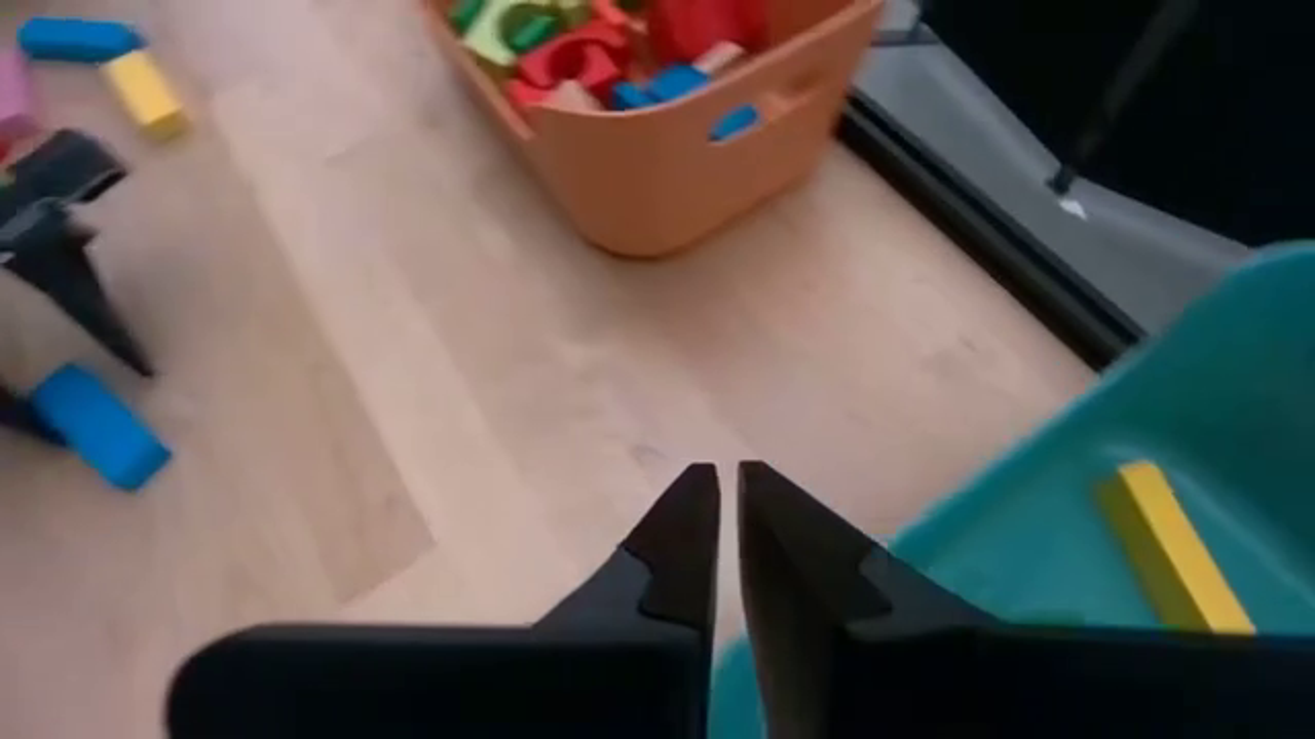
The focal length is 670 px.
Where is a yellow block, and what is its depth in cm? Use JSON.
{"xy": [1180, 575], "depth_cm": 25.1}
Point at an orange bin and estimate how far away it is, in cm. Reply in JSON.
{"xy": [650, 183], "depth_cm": 28.9}
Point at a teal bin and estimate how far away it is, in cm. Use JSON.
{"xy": [1198, 407], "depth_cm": 26.4}
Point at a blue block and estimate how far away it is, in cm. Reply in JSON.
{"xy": [111, 440], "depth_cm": 31.2}
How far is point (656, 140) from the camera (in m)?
0.26
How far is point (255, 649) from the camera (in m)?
0.04
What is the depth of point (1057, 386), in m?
0.31
